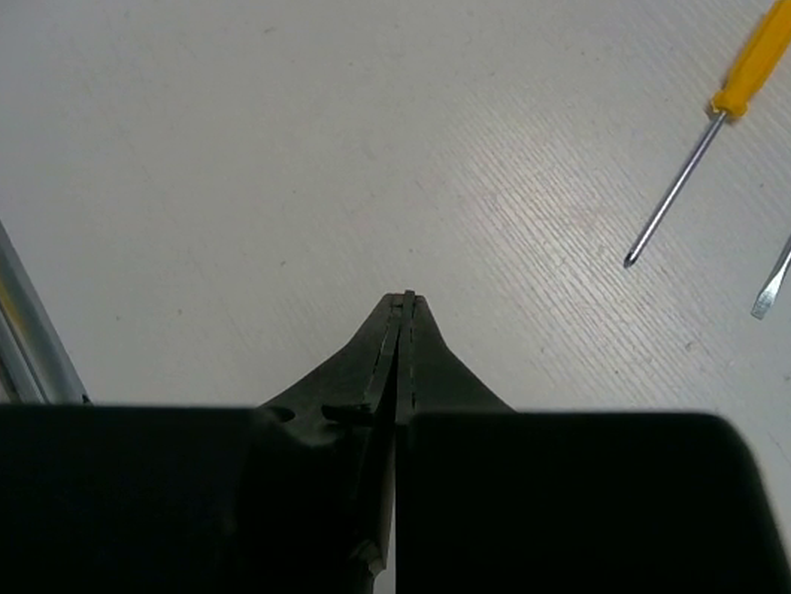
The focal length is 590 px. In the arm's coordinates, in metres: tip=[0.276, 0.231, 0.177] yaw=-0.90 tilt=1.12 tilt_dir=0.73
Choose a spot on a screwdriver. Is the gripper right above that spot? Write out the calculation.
Screwdriver: pixel (767, 42)
Where the gripper would land: (453, 347)
Gap right in the image ≈ 0.165 m
Gap up in the image ≈ 0.154 m
Image right, in the arm's axes = (cos(yaw), sin(yaw)) = (cos(-0.90), sin(-0.90)) = (0.622, -0.783)
Image up, in the arm's axes = (-sin(yaw), cos(yaw)) = (0.783, 0.622)
Move = gap right * image right + gap up * image up = 0.165 * (0.622, -0.783) + 0.154 * (0.783, 0.622) = (0.223, -0.033) m
New position = tip + move = (0.276, 0.231) + (0.223, -0.033) = (0.499, 0.198) m
Distance to move = sqrt(0.223^2 + (-0.033)^2) = 0.225 m
Lined up (within 0.02 m)? 0.225 >= 0.02, so no
